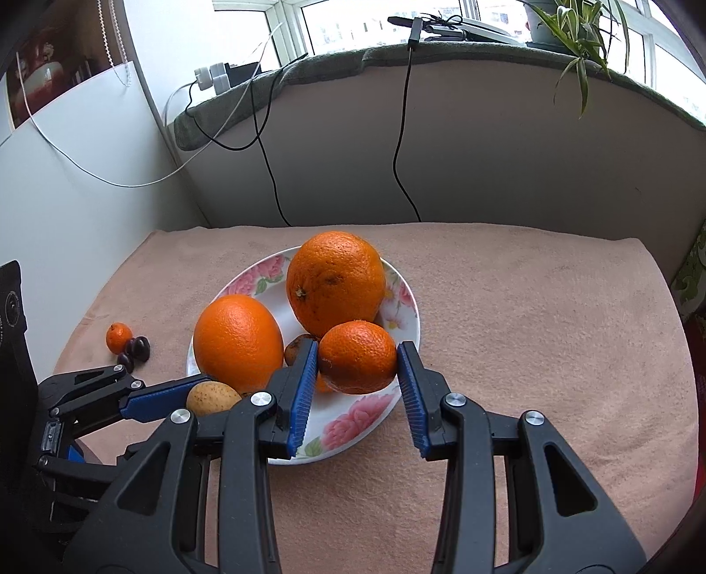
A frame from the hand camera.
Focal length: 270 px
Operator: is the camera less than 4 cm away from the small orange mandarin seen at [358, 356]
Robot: no
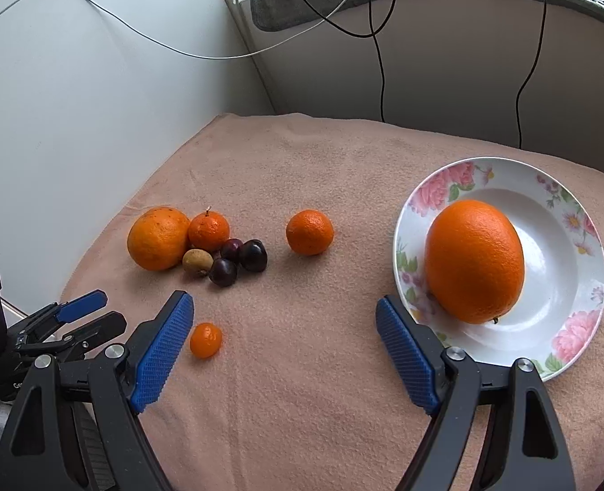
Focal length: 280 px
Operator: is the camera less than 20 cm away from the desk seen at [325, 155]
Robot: no
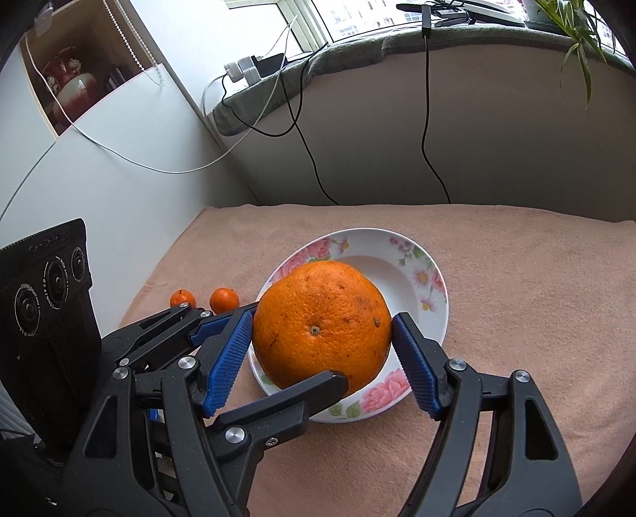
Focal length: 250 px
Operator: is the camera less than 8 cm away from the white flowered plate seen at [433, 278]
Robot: no
